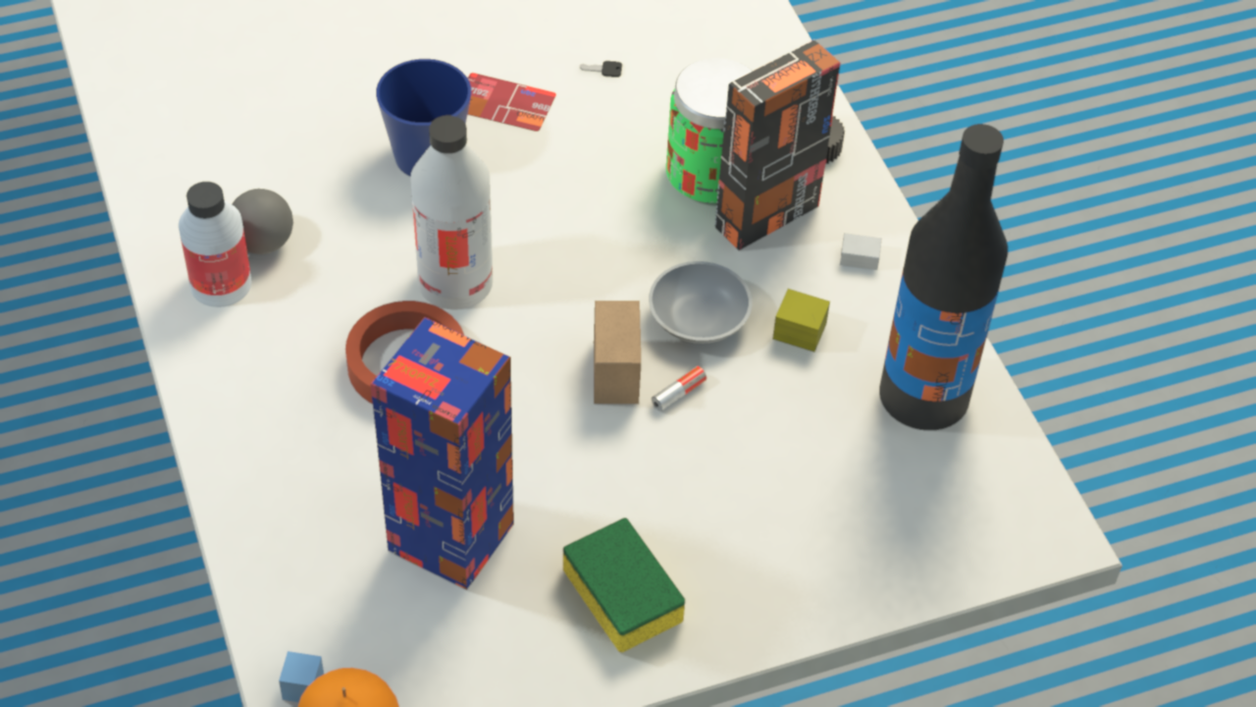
The key located at (604, 69) is at a depth of 7 feet.
Between the bottle located at (214, 246) and the box located at (445, 451), the one that comes first in depth is the box.
Depth comparison of point (744, 453) and point (1175, 358): the farther is point (1175, 358).
From where the picture was taken, the sponge located at (623, 584) is about 5 feet away.
Measured from the camera, point (138, 297) is 6 feet away.
